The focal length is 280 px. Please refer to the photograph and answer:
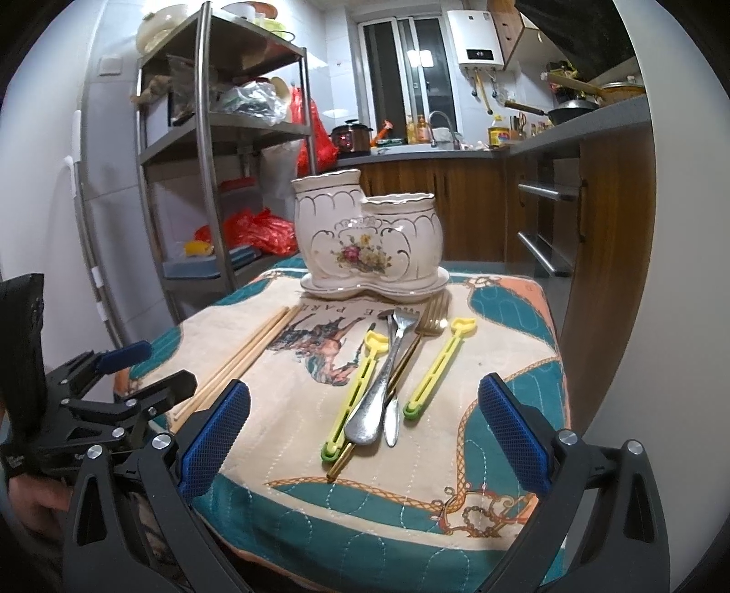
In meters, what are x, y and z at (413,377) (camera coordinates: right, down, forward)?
(0.036, 0.057, 0.203)

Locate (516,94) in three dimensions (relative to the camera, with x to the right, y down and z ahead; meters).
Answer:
(1.136, -1.558, 1.451)

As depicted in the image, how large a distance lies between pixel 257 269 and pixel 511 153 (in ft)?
4.048

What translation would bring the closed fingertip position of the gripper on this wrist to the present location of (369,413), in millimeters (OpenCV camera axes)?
(1, 31, 30)

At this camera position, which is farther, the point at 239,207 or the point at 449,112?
the point at 449,112

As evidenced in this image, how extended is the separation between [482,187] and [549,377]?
1581 mm

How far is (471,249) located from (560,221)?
3.331 ft

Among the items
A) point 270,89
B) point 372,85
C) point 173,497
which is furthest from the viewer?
point 372,85

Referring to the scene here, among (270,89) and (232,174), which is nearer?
(270,89)

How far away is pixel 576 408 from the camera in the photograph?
47.9 centimetres

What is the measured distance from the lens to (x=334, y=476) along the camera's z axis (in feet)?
0.425

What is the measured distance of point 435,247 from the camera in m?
0.287

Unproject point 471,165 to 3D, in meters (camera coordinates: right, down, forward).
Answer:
(0.618, -0.794, 1.429)

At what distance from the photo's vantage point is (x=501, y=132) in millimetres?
1570

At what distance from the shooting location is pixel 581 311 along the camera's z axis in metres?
0.520

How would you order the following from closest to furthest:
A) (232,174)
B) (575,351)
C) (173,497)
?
1. (173,497)
2. (575,351)
3. (232,174)

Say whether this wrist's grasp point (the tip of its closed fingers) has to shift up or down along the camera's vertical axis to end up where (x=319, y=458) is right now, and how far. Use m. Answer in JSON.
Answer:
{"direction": "down", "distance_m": 0.054}

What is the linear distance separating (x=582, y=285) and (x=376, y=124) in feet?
7.153

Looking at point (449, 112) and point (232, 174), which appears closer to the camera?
point (232, 174)

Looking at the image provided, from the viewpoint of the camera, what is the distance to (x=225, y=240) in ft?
2.016

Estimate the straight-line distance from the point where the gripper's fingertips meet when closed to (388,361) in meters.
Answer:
0.081

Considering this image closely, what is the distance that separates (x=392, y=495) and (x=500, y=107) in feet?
7.756

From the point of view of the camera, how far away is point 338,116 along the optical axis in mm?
1874

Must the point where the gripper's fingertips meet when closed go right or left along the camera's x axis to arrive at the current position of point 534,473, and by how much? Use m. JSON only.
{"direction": "right", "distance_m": 0.047}

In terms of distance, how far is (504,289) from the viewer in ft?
1.042

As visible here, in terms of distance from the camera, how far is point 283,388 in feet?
0.668

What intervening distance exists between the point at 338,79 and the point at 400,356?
237.3 centimetres
